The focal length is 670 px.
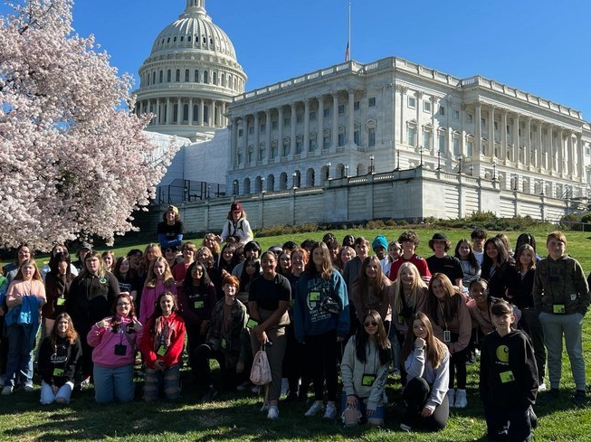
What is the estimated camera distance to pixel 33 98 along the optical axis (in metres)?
20.1

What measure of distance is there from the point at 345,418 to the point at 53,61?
1629cm

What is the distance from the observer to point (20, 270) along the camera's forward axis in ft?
34.7

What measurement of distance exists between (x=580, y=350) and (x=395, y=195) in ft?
147

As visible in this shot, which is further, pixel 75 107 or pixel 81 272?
pixel 75 107

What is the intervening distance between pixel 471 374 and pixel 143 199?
640 inches

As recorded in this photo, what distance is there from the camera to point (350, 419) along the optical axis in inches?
324

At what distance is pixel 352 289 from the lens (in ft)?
30.9

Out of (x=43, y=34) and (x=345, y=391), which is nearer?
(x=345, y=391)

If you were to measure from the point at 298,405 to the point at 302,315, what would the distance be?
4.16 ft

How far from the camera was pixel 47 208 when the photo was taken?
68.3 feet

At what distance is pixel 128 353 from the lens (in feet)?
31.6

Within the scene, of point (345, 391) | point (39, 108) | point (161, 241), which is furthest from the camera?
point (39, 108)

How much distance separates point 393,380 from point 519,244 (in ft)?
9.30

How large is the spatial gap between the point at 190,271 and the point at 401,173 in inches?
1741

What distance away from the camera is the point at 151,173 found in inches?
958

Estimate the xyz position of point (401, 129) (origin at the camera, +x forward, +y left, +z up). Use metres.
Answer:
(78.32, -12.50, 10.80)

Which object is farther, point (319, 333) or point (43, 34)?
point (43, 34)

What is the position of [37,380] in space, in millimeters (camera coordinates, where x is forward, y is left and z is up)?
(11108, 4250, -2618)

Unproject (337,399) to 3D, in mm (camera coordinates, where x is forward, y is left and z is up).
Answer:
(9119, -561, -2409)

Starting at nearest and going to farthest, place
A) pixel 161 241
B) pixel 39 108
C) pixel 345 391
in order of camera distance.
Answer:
pixel 345 391, pixel 161 241, pixel 39 108

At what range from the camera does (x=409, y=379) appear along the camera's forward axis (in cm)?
814

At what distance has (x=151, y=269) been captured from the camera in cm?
1039
